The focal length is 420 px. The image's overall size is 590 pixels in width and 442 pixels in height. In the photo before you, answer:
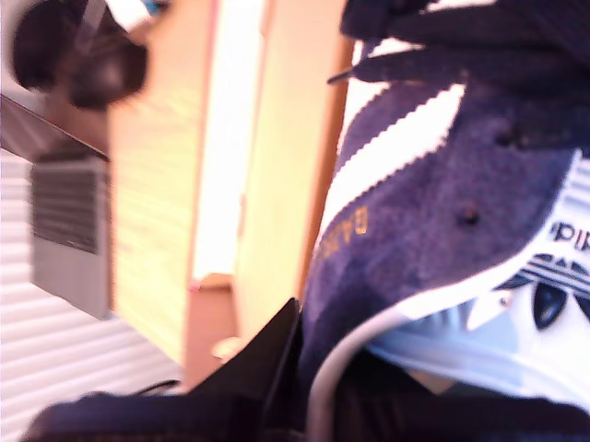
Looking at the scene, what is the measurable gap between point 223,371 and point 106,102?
0.596 meters

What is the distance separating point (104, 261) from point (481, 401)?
0.621 meters

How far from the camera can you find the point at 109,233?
23.54 inches

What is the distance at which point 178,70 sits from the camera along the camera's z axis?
0.468m

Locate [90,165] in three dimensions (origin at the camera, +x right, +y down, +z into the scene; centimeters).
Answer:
(-30.5, -8.1, 61.4)

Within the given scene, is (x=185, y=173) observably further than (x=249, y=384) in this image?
Yes

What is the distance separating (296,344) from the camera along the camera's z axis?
10.6cm

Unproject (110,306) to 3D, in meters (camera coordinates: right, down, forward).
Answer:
(-0.272, 0.122, 0.603)

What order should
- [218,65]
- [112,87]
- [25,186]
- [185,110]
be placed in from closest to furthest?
[218,65]
[185,110]
[112,87]
[25,186]

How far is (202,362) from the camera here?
31.7 cm

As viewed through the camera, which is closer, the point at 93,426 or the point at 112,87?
the point at 93,426

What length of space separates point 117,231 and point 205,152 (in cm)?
27.9

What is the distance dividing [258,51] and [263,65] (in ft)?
0.054

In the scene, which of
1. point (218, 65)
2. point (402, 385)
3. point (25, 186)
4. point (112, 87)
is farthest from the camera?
point (25, 186)

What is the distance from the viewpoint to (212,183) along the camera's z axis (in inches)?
15.01

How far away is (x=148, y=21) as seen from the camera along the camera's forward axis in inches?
19.80

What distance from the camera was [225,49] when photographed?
35.8 cm

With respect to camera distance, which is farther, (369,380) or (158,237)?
(158,237)

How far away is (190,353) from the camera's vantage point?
1.059 ft

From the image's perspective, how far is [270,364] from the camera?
3.53 inches

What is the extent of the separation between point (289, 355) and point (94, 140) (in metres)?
0.625

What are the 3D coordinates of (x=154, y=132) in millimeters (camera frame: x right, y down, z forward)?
(-176, -107, 507)

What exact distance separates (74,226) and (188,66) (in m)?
0.354
